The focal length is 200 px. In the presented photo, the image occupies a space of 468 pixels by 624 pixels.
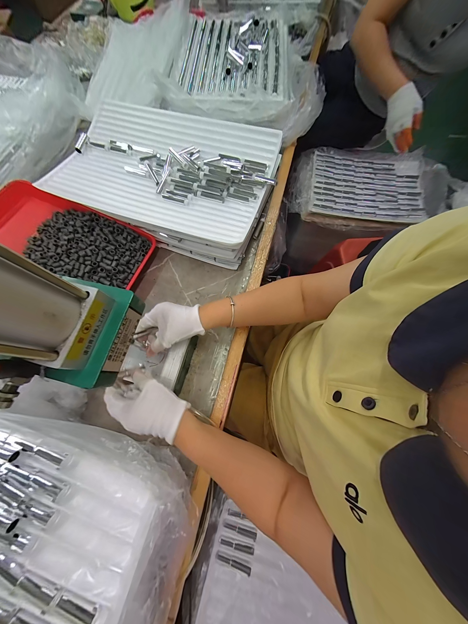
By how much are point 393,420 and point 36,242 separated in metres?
0.75

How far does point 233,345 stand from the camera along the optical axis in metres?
0.43

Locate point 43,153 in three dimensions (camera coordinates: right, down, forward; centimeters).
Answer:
(-57.0, -47.4, 60.9)

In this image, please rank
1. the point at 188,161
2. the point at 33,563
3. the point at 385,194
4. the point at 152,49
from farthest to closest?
the point at 385,194 → the point at 152,49 → the point at 188,161 → the point at 33,563

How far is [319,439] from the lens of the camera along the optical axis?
237 millimetres

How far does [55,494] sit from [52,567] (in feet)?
0.25

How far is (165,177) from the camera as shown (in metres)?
0.47

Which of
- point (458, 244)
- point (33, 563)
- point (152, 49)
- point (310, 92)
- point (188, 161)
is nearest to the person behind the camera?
point (458, 244)

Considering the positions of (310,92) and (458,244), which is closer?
(458,244)

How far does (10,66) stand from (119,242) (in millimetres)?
820

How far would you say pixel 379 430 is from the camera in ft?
0.61

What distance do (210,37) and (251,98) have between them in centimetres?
37.6

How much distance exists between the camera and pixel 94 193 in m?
0.47

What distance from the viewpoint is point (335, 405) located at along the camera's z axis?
0.23 m

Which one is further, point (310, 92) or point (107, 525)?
point (310, 92)

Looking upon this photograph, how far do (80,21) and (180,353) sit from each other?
1.42 m

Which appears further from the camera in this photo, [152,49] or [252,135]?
[152,49]

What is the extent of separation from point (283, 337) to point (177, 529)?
1.244 ft

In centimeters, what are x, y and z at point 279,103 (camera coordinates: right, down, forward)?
(12.1, -55.4, 53.9)

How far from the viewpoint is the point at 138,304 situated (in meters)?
0.23

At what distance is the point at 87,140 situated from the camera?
1.728ft

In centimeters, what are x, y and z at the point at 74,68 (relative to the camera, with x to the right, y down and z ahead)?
(-60.2, -91.8, 76.7)

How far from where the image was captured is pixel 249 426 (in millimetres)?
469
